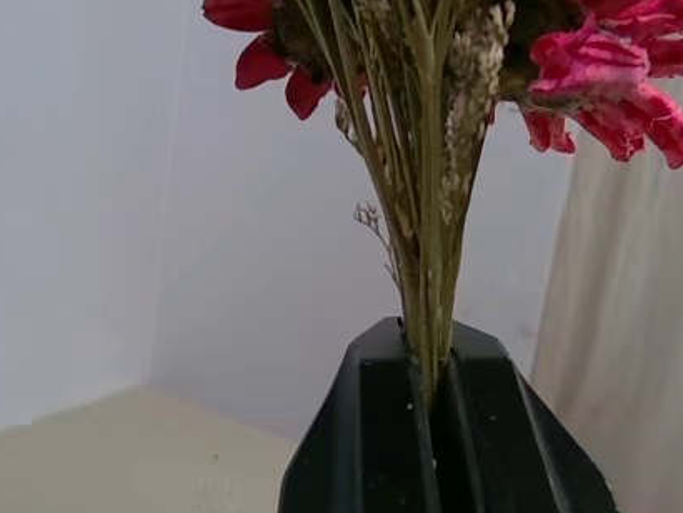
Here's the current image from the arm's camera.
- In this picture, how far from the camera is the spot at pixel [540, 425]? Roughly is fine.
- 0.07m
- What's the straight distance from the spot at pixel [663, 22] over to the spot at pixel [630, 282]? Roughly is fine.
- 0.92m
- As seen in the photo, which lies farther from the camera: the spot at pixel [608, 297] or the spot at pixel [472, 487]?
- the spot at pixel [608, 297]
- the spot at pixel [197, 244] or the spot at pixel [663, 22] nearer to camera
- the spot at pixel [663, 22]
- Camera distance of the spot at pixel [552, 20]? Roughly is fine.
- 0.09m
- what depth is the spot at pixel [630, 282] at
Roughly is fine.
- 0.93m
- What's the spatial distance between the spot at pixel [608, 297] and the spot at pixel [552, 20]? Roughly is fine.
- 0.93m
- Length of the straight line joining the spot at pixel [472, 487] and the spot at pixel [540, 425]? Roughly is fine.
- 0.01m
